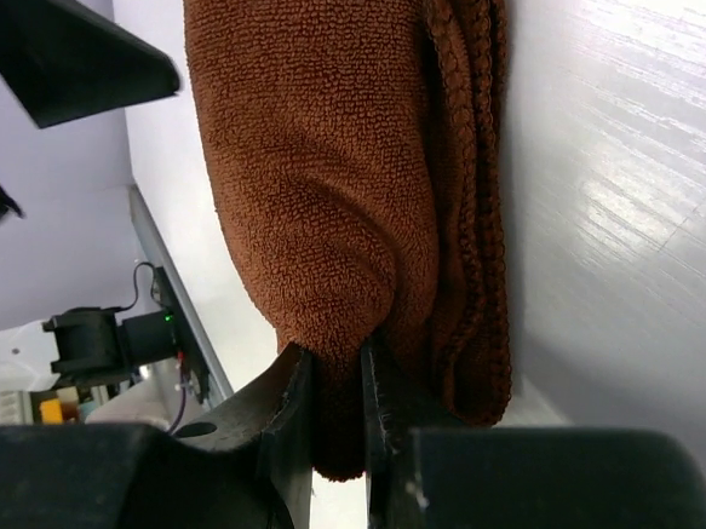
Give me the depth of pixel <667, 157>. about 91 millimeters
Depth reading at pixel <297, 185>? about 122 millimeters
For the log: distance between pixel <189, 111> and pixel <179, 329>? about 309 millimeters
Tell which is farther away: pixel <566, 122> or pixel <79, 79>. pixel <79, 79>
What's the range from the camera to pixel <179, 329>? about 591 millimeters
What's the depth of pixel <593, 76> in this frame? about 100 millimeters
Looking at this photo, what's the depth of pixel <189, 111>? about 372 millimeters
